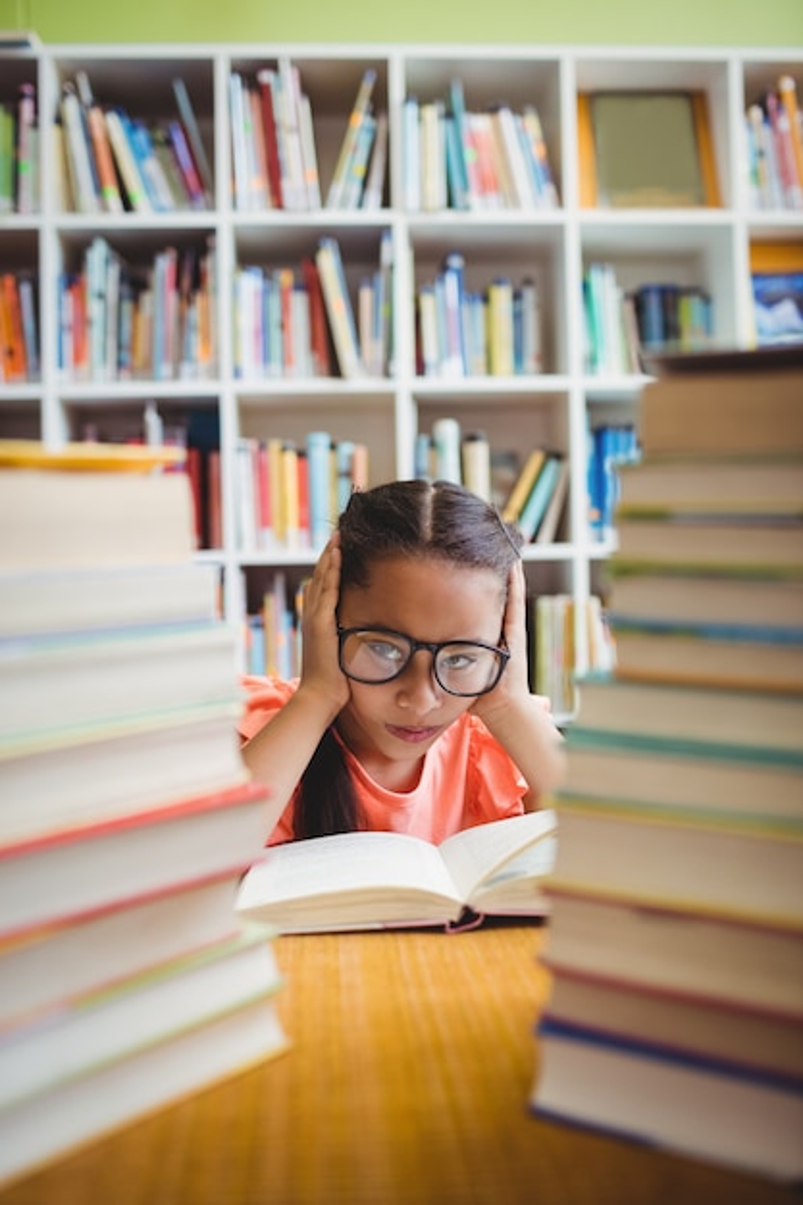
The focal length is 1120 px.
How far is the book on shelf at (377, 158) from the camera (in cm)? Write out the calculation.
Edge pixels: (384, 113), (370, 210)
Real size ≈ 24.3 cm
Size in pixels = √((384 − 370)² + (210 − 113)²) = 98 px
Distance = focal length × real size / size in pixels = 1120 × 24.3 / 98 = 277.7 cm
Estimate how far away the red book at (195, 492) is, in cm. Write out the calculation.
Edge pixels: (191, 447), (202, 547)
Real size ≈ 24.9 cm
Size in pixels = √((202 − 191)² + (547 − 447)²) = 101 px
Distance = focal length × real size / size in pixels = 1120 × 24.9 / 101 = 276.1 cm
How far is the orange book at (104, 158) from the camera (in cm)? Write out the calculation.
Edge pixels: (93, 105), (115, 213)
Real size ≈ 26.5 cm
Size in pixels = √((115 − 93)² + (213 − 105)²) = 110 px
Distance = focal length × real size / size in pixels = 1120 × 26.5 / 110 = 269.8 cm
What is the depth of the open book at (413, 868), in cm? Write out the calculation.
Edge pixels: (238, 897), (552, 862)
Real size ≈ 24.0 cm
Size in pixels = √((552 − 238)² + (897 − 862)²) = 316 px
Distance = focal length × real size / size in pixels = 1120 × 24.0 / 316 = 85.1 cm
